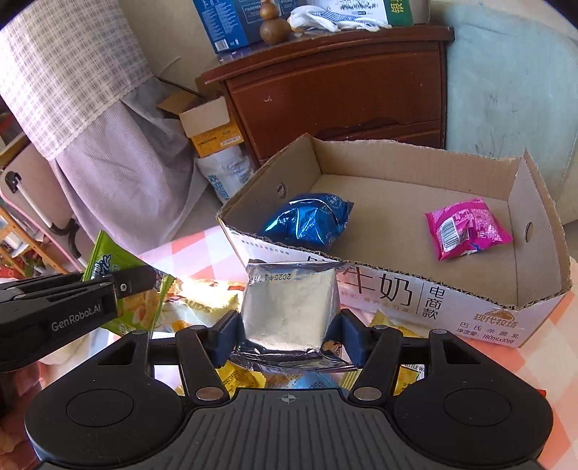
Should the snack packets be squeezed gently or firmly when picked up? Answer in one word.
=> Gently
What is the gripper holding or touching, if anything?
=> The gripper is holding a shiny packet with a silvery panel between its two black fingers.
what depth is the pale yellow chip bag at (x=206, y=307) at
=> Estimated at 0.233 m.
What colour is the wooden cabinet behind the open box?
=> Dark reddish brown
